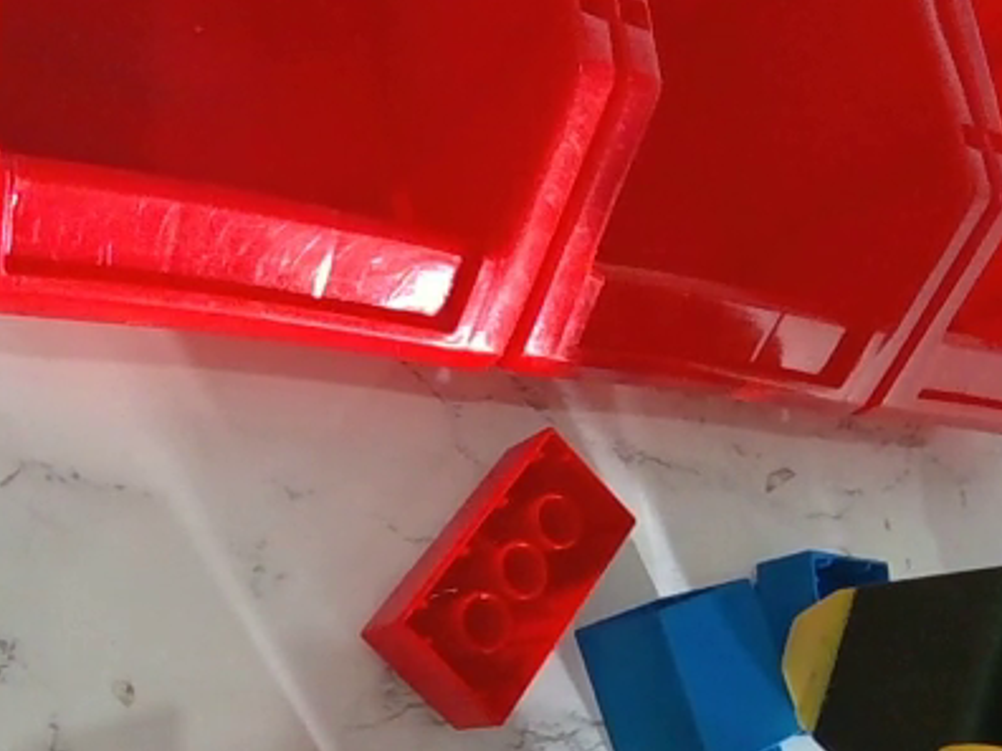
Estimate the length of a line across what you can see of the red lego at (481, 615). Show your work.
True size ≈ 6.5 cm
Edges: (419, 692), (595, 476)
Size in pixels = √((595 − 419)² + (692 − 476)²) = 279 px
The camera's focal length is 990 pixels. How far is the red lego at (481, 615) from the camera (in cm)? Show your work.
Distance from the camera = focal length × true size / size in pixels = 990 × 6.5 / 279 = 23.1 cm
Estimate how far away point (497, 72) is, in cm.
21.0
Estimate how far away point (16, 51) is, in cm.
21.5
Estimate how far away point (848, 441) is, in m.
0.320
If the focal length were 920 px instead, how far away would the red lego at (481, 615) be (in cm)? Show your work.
Distance from the camera = focal length × true size / size in pixels = 920 × 6.5 / 279 = 21.4 cm
